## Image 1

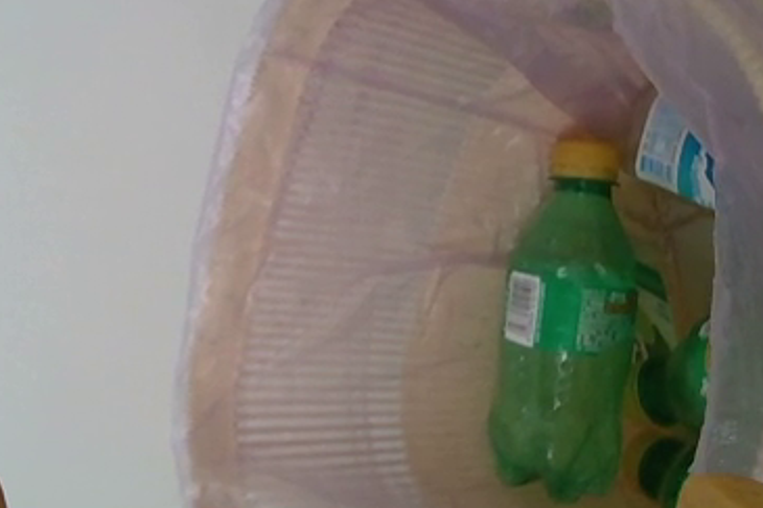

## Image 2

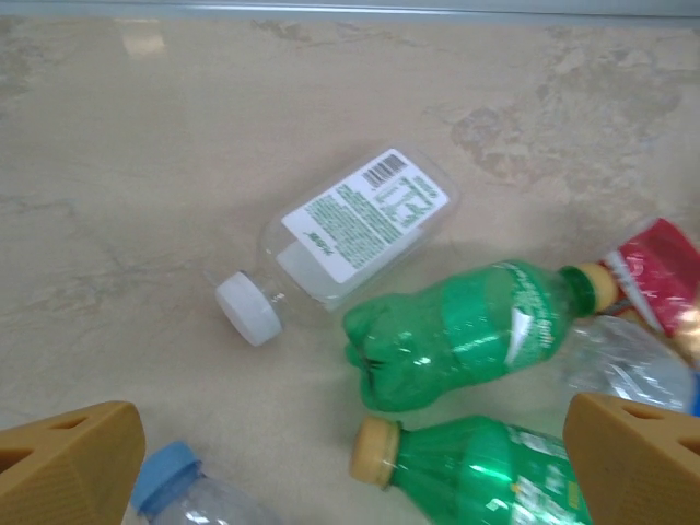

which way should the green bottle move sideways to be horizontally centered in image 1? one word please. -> left
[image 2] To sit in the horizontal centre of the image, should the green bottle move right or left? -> left
